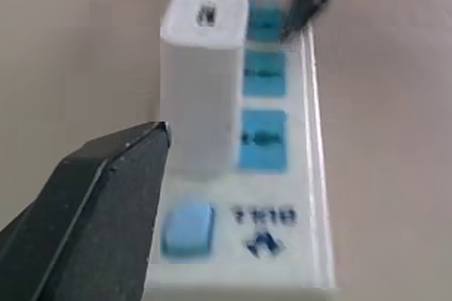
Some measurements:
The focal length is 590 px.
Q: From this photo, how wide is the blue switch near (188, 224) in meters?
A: 0.013
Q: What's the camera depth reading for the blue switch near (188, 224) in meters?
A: 0.158
